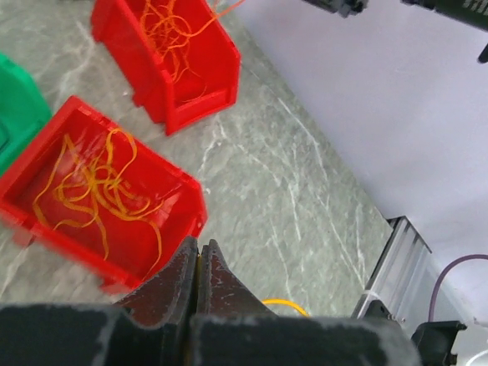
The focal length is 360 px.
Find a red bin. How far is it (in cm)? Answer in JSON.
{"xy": [121, 246], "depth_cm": 36.3}
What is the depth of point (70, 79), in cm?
39.6
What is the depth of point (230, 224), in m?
0.457
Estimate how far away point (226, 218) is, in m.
0.456
